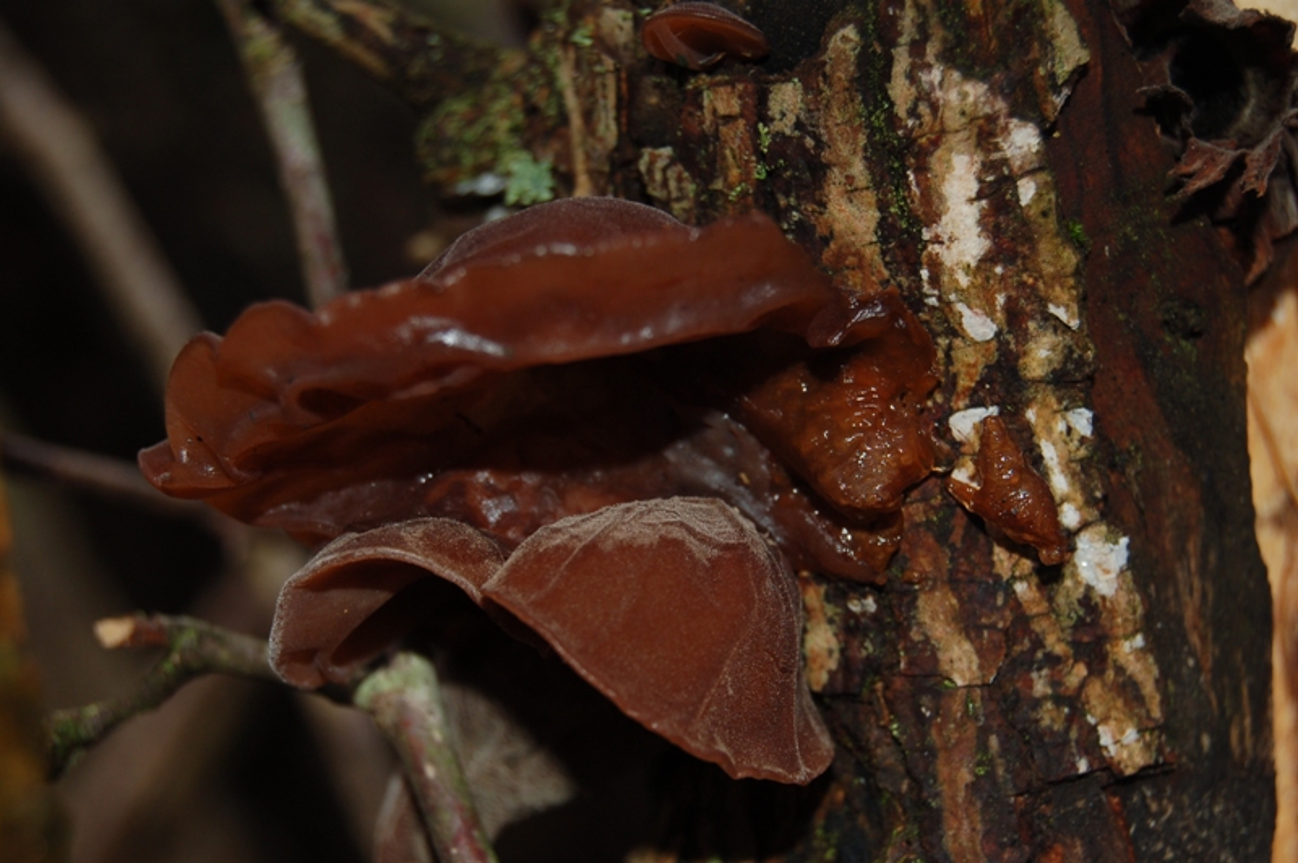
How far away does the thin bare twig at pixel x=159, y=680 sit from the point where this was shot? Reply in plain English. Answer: The thin bare twig at pixel x=159, y=680 is at a depth of 14.1 centimeters.
